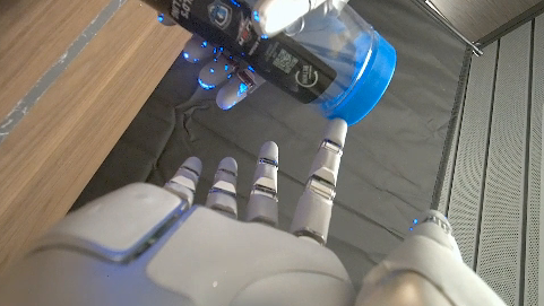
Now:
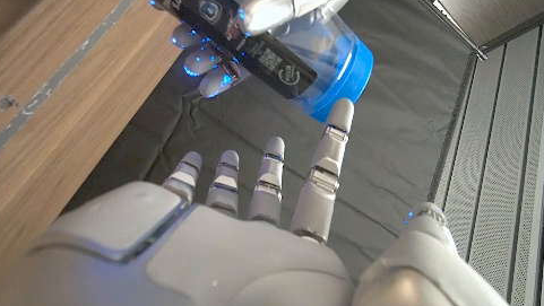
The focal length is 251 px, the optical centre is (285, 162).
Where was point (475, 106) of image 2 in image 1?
[473, 103]
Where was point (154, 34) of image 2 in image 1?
[141, 45]
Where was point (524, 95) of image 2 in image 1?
[521, 89]
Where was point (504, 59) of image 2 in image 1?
[499, 54]
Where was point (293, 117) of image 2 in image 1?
[291, 123]
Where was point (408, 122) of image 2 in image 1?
[408, 122]
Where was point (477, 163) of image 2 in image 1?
[479, 160]
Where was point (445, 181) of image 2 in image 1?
[447, 180]
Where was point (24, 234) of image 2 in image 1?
[9, 263]
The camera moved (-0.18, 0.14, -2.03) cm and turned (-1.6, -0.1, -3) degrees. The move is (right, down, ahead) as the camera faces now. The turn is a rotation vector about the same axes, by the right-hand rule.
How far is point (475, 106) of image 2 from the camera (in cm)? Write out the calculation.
Same point in image 1: (473, 103)
Lens distortion: small
Without the rotation = (473, 103) rotated by (1.6, 0.1, 3) degrees = (478, 106)
Shift in x = 478 − 475 = 3 px, too small to triangulate
Depth by eye ≈ 171.5 cm
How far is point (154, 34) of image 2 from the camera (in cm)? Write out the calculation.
Same point in image 1: (141, 45)
Lens distortion: small, but non-square pixels can throw off triangulation
Depth by eye ≈ 41.3 cm
